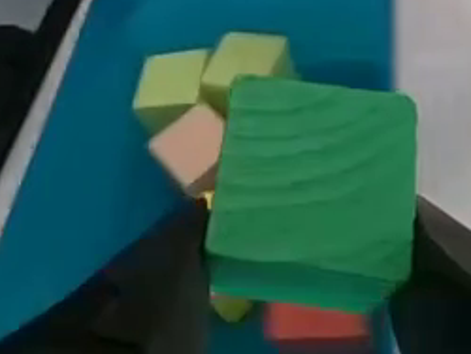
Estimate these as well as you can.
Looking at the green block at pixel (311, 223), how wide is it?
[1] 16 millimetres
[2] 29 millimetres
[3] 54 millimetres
[2]
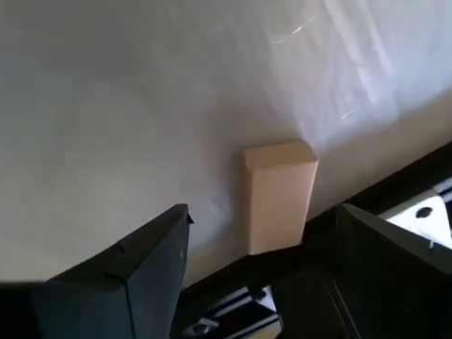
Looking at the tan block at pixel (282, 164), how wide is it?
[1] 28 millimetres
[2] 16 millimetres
[1]
